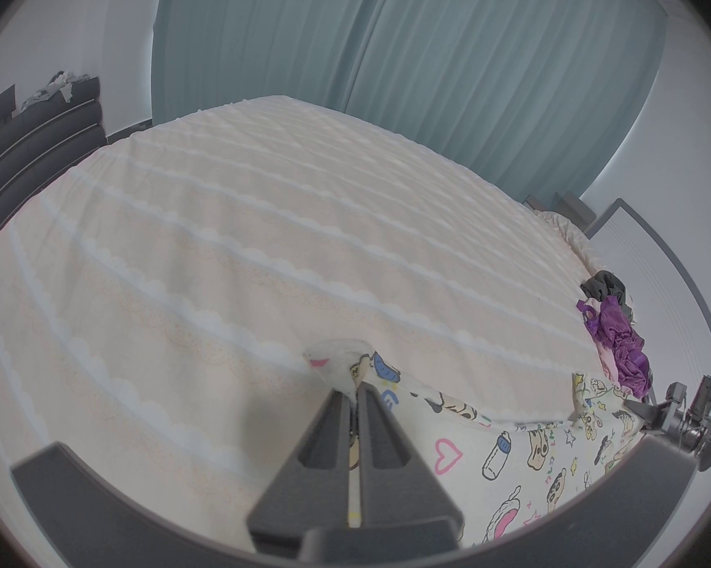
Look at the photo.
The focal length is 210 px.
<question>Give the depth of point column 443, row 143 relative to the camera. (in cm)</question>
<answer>Approximately 102.5 centimetres</answer>
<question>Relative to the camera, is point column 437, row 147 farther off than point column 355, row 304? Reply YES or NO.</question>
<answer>YES</answer>
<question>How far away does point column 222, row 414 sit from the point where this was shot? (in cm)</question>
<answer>Approximately 10.9 centimetres</answer>
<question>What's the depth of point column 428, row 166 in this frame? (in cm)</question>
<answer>Approximately 59.6 centimetres</answer>
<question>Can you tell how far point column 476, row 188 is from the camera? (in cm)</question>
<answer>Approximately 65.7 centimetres</answer>
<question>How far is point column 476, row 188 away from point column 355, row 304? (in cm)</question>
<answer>Approximately 72.5 centimetres</answer>
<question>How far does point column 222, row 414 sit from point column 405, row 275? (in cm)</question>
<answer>Approximately 21.5 centimetres</answer>
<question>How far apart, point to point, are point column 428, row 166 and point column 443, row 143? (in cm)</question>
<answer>Approximately 66.8 centimetres</answer>
